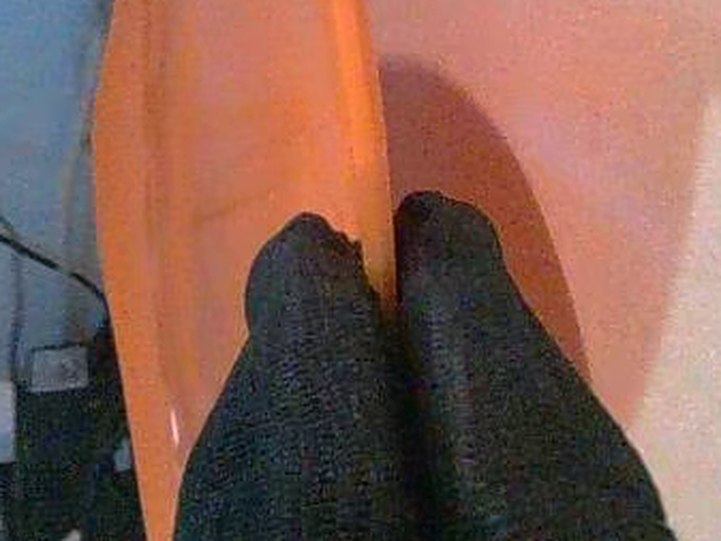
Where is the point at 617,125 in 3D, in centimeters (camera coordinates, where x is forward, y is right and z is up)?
(13.0, 3.8, 2.1)

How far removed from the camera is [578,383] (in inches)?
2.86

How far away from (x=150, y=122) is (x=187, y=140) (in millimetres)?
30

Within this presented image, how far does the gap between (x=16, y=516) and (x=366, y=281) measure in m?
0.53

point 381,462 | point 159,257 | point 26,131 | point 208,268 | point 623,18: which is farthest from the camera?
point 26,131

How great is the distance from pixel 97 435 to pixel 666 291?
472 mm

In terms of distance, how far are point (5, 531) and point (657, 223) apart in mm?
544

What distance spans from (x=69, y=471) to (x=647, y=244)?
47.8 cm

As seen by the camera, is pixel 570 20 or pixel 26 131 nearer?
pixel 570 20

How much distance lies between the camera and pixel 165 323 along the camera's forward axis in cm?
25.5

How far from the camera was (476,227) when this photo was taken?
9.3 cm

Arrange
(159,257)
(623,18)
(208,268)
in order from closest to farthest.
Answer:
(623,18) < (208,268) < (159,257)

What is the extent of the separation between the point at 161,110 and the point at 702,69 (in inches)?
6.18

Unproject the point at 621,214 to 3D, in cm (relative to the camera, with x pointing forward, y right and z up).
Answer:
(13.1, 3.8, 0.8)

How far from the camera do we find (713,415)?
0.12m

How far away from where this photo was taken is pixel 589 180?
0.14 metres

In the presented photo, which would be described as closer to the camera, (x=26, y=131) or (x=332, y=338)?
(x=332, y=338)

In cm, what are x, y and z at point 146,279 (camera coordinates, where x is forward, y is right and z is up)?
(26.8, -6.6, -0.3)

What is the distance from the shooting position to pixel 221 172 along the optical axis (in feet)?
0.65

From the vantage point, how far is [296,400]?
69 millimetres

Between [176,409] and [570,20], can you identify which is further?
[176,409]

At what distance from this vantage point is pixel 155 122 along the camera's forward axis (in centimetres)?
24.1

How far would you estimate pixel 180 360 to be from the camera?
246 mm
